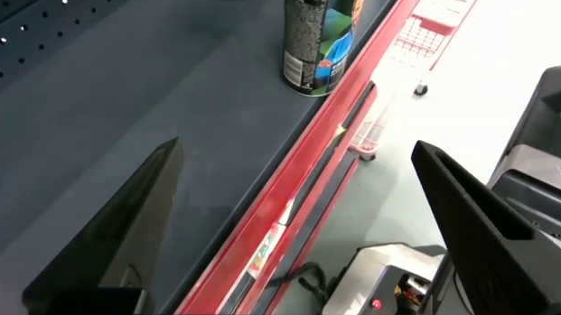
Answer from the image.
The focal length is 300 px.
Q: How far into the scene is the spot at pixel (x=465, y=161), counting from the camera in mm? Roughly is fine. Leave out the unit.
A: 1341
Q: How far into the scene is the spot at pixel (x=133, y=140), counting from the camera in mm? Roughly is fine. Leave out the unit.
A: 285
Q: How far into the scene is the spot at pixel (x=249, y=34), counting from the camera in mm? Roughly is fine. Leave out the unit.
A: 359
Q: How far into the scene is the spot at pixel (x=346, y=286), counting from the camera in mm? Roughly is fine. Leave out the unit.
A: 871
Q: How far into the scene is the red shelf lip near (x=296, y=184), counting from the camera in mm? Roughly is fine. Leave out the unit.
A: 294
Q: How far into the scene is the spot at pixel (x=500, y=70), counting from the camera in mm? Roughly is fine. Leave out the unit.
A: 1650
